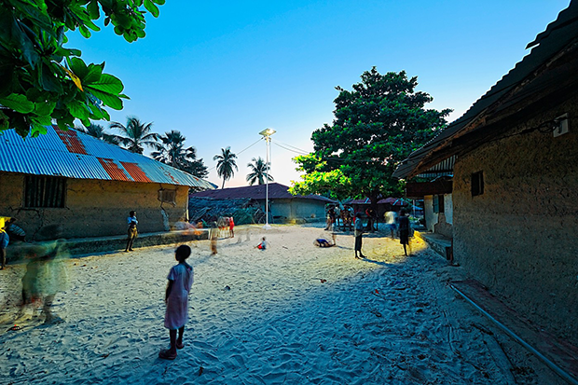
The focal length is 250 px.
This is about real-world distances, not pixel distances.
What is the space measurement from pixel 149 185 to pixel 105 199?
7.10 feet

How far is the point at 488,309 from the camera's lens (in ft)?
13.9

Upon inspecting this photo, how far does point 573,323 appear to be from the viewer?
10.3 ft

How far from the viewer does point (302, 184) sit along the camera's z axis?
719 inches

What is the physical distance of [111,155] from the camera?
1339cm

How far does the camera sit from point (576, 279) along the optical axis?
3.18 meters

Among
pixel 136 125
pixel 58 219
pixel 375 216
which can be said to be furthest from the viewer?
pixel 136 125

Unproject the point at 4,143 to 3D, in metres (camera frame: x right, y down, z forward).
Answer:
(-11.64, -2.02, 10.02)

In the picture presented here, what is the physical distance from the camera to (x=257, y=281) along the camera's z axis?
22.3 feet

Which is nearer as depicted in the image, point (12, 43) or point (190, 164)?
point (12, 43)

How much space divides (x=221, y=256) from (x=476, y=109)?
9.53 m

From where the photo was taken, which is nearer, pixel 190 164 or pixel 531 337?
pixel 531 337

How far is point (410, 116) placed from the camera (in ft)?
56.1

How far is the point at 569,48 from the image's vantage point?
1801 mm

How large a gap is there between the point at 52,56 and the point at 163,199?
47.0 ft

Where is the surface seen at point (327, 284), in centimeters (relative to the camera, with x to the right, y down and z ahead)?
(103, 246, 653)

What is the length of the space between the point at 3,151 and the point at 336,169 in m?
17.6

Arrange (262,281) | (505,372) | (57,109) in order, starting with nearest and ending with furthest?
(57,109) < (505,372) < (262,281)

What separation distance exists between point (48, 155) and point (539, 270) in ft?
52.7

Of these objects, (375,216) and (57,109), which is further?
(375,216)

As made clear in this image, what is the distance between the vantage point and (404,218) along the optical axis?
33.2 ft

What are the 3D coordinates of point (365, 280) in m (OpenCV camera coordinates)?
(2.17, 2.47, 6.91)

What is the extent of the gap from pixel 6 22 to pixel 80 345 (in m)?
4.40
